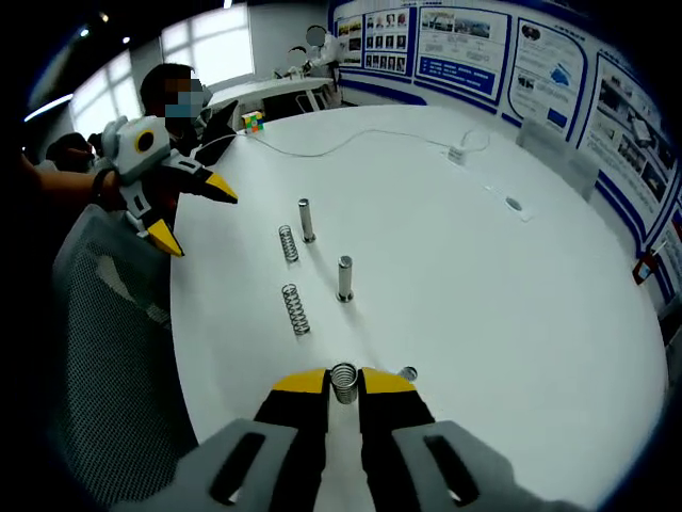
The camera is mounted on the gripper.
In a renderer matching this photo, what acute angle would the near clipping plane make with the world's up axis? 51 deg
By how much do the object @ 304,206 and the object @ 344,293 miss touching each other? 8.1 cm
